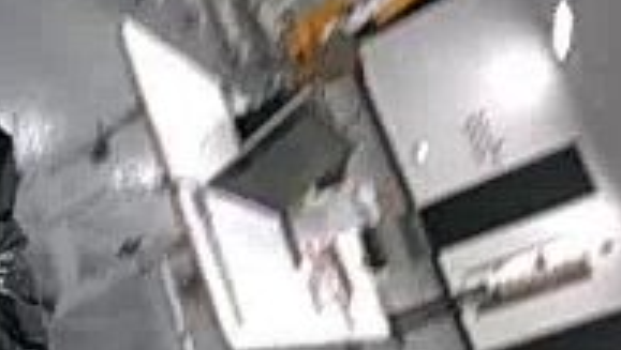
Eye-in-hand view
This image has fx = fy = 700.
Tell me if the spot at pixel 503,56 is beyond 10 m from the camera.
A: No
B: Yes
A
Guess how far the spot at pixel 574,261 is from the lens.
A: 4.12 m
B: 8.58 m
B
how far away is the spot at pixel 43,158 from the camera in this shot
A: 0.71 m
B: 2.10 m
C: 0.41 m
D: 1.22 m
B
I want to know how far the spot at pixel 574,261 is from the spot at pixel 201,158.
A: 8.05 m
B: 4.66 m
A
